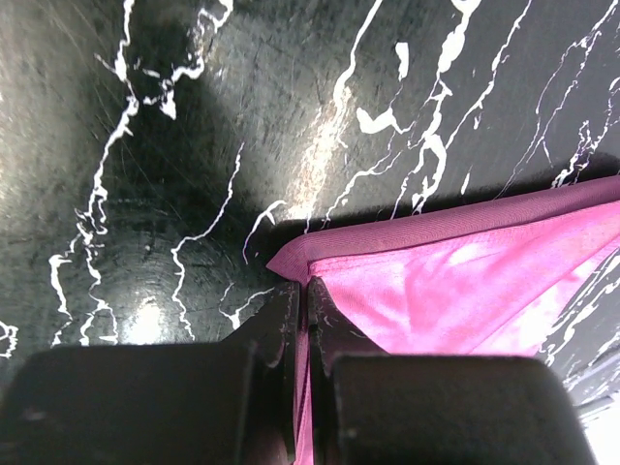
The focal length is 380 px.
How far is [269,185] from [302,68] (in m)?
0.04

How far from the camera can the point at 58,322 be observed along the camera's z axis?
0.12 m

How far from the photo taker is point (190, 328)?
0.14 metres

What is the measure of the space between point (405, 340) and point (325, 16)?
16.7 centimetres

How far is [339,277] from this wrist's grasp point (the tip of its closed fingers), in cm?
1.4

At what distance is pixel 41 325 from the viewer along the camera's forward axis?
11.8 centimetres

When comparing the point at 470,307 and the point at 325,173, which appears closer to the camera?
the point at 325,173

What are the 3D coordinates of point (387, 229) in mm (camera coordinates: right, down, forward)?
(31, -3, 154)

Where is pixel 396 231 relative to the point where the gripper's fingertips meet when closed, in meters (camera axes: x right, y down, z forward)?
(0.037, -0.021, 0.006)

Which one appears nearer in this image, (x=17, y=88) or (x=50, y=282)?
(x=17, y=88)

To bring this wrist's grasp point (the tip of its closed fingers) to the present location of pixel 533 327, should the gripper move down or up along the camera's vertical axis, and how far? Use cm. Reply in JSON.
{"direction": "down", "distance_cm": 4.7}

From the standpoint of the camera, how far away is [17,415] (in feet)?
0.10

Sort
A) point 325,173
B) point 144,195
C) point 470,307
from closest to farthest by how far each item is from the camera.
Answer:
point 144,195, point 325,173, point 470,307

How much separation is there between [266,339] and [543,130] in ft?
0.52

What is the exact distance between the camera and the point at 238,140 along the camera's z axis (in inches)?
4.41

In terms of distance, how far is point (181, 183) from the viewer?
0.11 metres

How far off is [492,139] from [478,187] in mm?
23

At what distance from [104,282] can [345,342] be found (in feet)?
0.27

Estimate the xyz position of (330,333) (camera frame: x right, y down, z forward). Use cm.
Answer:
(0.5, 2.4, 9.3)

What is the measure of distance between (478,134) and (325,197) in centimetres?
7.0

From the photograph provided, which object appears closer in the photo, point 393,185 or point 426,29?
point 426,29

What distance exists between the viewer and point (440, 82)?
0.13 meters

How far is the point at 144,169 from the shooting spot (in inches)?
4.13

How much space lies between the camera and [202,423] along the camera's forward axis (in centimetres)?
4.3

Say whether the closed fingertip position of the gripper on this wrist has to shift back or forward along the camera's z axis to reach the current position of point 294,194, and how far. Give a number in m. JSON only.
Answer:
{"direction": "back", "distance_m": 0.018}

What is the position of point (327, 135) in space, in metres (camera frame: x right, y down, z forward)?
(0.005, -0.033, 0.124)

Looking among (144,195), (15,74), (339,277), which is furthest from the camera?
(339,277)
